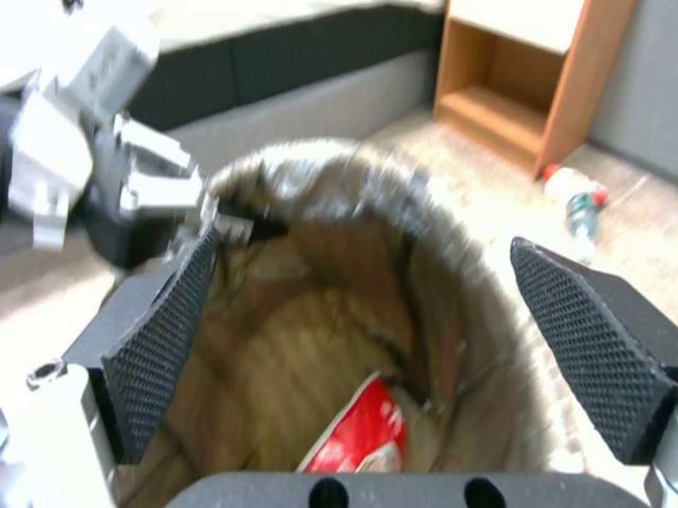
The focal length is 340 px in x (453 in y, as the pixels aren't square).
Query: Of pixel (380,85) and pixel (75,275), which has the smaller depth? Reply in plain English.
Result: Comparing pixel (380,85) and pixel (75,275), the smaller distance from the camera belongs to pixel (75,275).
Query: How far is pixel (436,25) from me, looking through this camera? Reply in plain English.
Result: Pixel (436,25) has a depth from the camera of 1132 mm.
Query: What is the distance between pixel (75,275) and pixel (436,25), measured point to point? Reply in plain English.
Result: distance from pixel (75,275) to pixel (436,25) is roughly 1163 mm
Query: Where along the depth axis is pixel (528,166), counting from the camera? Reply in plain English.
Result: Pixel (528,166) lies at roughly 1018 mm from the camera.
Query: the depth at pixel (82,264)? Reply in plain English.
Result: The distance from the camera to pixel (82,264) is 806 mm.
